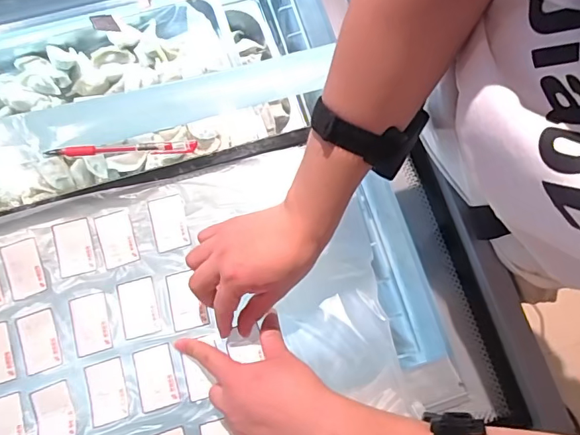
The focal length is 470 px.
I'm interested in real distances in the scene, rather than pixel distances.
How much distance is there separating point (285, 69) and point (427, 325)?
0.346 meters

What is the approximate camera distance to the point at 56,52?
0.743m

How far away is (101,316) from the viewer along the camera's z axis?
0.476 metres

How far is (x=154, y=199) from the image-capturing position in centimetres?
51.1

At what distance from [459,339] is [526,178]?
27.2 centimetres

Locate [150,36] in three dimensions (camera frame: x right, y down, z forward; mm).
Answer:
(-217, -281, 730)

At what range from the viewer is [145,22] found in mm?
736

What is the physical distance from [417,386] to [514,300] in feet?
0.463

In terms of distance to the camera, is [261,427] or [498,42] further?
[261,427]

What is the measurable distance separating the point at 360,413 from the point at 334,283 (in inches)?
6.02

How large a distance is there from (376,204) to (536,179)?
0.349 meters

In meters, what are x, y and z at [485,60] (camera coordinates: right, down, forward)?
(0.133, -0.107, 0.318)

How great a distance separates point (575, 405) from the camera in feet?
4.193

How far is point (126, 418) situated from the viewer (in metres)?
0.451

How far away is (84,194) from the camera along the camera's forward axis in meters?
0.506

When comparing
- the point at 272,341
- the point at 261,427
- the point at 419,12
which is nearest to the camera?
the point at 419,12

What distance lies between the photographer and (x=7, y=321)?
477mm

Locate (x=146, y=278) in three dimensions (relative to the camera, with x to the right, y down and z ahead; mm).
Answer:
(-151, 64, 494)

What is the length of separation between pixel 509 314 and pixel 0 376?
525 millimetres

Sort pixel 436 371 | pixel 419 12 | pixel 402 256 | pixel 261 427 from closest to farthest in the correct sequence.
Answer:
pixel 419 12
pixel 261 427
pixel 436 371
pixel 402 256

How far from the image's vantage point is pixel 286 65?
534 millimetres

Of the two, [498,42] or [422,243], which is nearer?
[498,42]

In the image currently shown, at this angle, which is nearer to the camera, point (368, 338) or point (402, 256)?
point (368, 338)
